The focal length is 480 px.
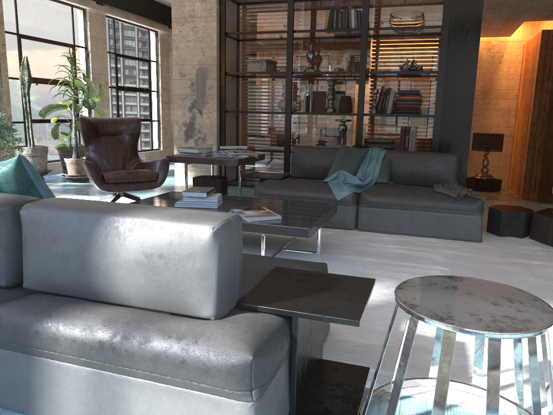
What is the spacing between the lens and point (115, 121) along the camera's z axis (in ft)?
17.2

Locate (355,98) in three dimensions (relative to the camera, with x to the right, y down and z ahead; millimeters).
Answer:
(1083, -1507, 6599)

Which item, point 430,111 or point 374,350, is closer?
point 374,350

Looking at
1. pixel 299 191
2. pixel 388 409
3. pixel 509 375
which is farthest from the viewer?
pixel 299 191

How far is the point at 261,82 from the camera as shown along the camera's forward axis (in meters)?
6.98

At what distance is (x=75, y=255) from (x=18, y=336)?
31 cm

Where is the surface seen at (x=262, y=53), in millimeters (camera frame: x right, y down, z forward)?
(-206, -2221, 6898)

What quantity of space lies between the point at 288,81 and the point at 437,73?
6.03ft

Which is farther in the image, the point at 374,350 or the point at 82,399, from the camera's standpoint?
the point at 374,350

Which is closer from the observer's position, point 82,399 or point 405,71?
point 82,399

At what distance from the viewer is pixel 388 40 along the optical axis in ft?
20.8

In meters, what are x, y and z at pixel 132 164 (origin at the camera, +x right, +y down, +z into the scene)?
(-1.58, -0.47, 5.25)

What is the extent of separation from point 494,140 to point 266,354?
949 centimetres

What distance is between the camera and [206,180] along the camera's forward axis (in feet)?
16.0

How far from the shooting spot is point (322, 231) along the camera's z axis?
424cm

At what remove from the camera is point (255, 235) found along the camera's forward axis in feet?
13.2

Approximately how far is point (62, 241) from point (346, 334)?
131cm

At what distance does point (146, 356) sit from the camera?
141 cm

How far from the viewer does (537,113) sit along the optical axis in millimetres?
8656

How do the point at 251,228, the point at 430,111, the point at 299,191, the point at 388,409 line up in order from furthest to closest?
the point at 430,111
the point at 299,191
the point at 251,228
the point at 388,409

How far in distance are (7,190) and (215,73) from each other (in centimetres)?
479

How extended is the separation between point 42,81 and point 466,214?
257 inches

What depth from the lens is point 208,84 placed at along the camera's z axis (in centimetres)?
649
